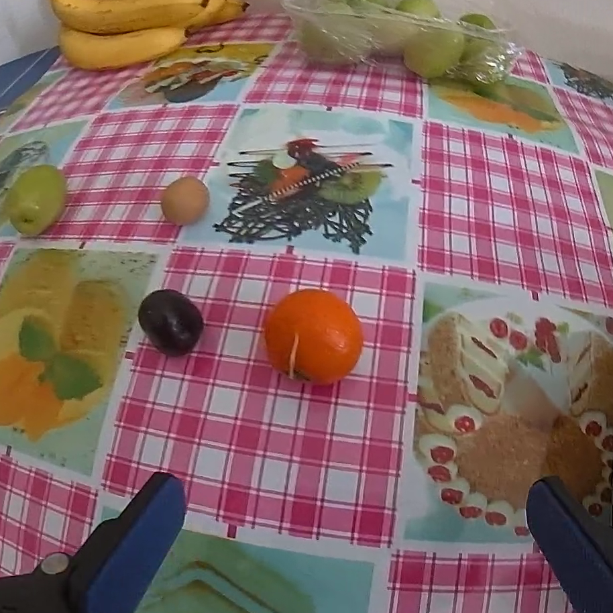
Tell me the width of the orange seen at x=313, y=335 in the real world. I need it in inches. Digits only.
1.4
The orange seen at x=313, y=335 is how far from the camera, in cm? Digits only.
14.0
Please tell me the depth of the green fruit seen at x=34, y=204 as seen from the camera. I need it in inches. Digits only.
6.6
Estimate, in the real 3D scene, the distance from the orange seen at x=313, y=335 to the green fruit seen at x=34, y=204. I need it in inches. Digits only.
7.2
